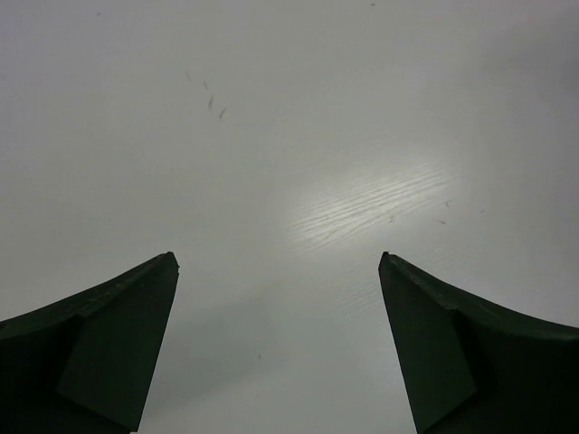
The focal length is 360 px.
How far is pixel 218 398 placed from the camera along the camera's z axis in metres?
0.352

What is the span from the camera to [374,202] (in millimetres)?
390

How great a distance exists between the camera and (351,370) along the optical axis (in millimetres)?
368

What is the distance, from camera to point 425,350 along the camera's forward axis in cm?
10.0

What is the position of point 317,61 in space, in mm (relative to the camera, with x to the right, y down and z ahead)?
(28, -178, 402)

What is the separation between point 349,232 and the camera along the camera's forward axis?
38.4cm

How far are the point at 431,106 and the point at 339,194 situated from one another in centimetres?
15.3

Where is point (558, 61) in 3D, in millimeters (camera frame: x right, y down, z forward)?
(328, -192, 433)

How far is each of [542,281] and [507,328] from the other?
1.356 ft

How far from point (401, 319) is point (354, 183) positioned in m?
0.280

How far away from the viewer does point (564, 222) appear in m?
0.410

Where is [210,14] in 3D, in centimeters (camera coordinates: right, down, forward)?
(-9.3, -22.8, 39.6)

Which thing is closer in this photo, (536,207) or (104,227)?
(104,227)

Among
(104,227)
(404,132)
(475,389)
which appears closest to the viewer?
(475,389)

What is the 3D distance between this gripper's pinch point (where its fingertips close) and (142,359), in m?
0.061

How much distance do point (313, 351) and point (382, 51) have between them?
1.133 feet

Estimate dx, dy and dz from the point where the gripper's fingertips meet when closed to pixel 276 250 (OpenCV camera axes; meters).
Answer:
(-0.011, 0.016, 0.225)

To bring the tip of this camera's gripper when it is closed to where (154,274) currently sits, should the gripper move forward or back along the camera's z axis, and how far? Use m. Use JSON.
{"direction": "back", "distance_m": 0.023}

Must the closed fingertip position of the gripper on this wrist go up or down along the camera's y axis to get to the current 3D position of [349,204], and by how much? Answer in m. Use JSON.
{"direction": "up", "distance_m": 0.032}

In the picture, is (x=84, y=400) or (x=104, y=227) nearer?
(x=84, y=400)

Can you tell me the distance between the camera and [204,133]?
14.96 inches

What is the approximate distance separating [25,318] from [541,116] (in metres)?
0.518

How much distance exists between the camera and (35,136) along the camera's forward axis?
36.3 centimetres

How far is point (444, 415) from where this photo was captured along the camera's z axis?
0.088 m

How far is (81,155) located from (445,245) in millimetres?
402

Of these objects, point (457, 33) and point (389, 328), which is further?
point (457, 33)

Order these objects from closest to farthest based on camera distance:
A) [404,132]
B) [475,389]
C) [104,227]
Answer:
1. [475,389]
2. [104,227]
3. [404,132]
